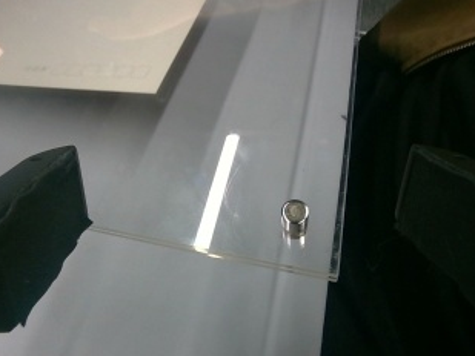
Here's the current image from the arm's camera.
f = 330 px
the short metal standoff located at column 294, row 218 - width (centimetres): 1.1
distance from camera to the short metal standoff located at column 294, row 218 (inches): 6.1
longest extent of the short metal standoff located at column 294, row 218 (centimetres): 1.8
